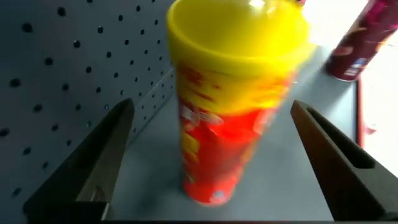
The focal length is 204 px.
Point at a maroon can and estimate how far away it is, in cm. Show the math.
Pixel: (360, 43)
Endpoints: (350, 28), (379, 48)
Apparent size = sqrt((379 - 350)**2 + (48 - 28)**2) = 35 px
Real size ~ 5.5 cm
Depth = focal length * real size / apparent size = 204 * 5.5 / 35 = 32.1 cm
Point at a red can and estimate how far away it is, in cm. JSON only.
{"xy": [231, 124], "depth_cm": 11.8}
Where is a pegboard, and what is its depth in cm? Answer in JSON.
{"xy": [55, 62], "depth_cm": 15.3}
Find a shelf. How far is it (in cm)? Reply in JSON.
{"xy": [273, 174], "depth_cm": 26.0}
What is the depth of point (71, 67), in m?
0.166
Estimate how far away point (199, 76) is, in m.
0.096
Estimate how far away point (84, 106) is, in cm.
19.2
